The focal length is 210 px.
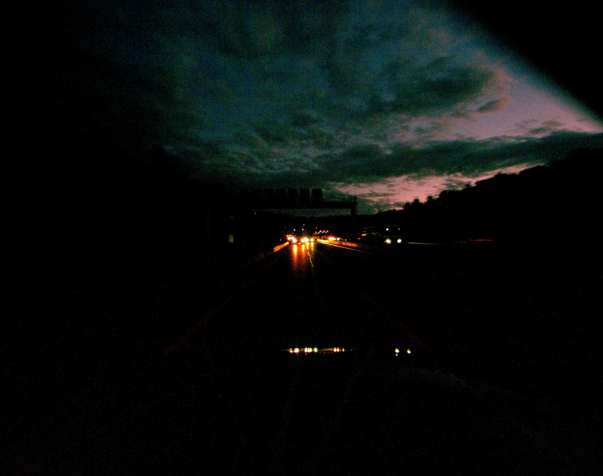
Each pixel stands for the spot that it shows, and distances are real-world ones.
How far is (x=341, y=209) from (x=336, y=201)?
143cm

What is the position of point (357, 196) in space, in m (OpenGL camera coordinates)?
(7.97, 6.31, -30.80)

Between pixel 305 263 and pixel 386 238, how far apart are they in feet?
99.5

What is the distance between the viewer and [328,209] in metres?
31.0

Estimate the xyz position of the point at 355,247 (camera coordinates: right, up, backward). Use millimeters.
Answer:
(5412, -787, -21903)

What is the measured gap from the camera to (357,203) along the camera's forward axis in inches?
1210

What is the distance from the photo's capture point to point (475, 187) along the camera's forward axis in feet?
161

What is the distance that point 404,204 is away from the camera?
7634 centimetres

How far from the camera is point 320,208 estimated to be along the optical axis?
3131 cm

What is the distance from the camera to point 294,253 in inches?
834

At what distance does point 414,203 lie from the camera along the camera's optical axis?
69567mm

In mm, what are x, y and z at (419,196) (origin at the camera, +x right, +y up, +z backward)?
(37862, 14335, -68898)

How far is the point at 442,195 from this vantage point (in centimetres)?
6097

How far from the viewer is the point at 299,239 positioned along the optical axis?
48.3 m
